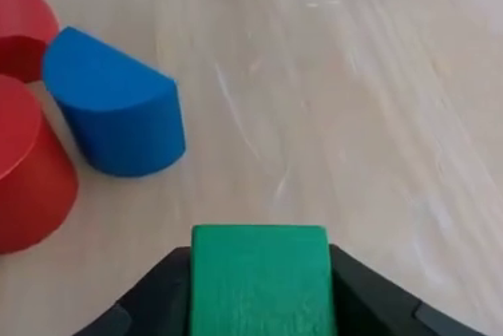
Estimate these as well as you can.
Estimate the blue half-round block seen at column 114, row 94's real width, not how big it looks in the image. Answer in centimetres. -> 3.9 centimetres
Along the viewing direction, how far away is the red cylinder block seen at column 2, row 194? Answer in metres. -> 0.095 metres
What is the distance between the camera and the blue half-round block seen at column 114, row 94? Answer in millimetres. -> 100 millimetres
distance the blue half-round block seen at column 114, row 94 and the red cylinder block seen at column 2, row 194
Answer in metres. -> 0.033 metres
